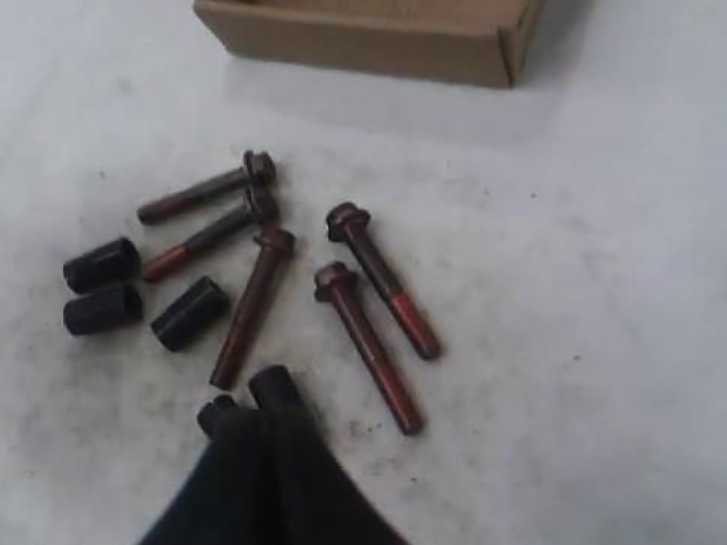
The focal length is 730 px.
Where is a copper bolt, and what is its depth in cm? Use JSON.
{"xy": [274, 243], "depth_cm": 32.0}
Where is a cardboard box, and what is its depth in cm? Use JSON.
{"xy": [408, 2], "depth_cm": 35.4}
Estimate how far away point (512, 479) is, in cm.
26.2
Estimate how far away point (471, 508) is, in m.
0.264
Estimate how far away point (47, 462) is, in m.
0.343
